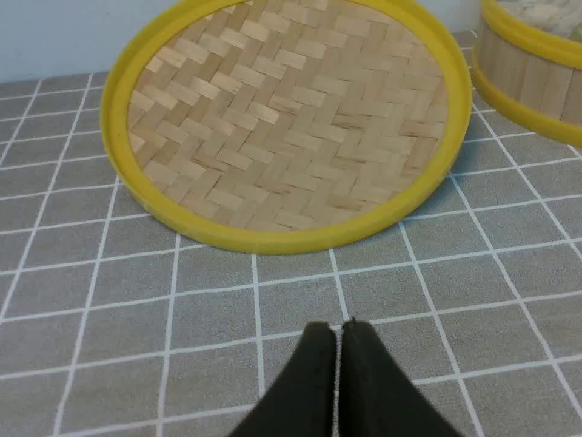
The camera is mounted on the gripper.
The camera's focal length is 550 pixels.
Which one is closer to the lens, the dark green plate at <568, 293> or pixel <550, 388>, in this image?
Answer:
no dark green plate visible
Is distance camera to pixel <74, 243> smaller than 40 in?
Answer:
yes
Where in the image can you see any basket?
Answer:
<566, 91>
